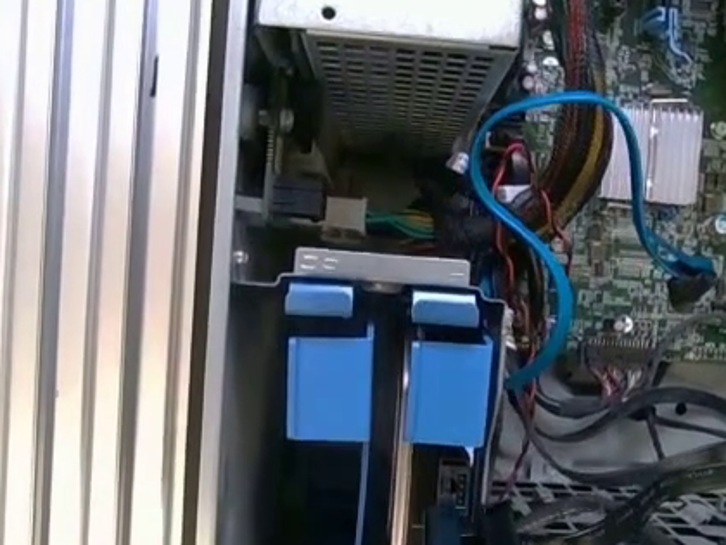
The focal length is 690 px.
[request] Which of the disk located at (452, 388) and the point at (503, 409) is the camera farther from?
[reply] That's the point at (503, 409).
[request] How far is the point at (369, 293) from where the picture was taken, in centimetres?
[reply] 18 centimetres, roughly.
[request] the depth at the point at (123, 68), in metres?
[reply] It's about 0.33 metres away.
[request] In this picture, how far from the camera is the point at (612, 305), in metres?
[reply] Depth: 0.30 metres.
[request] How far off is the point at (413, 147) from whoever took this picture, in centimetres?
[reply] Looks like 28 centimetres.
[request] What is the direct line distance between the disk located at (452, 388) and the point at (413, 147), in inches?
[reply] 5 inches
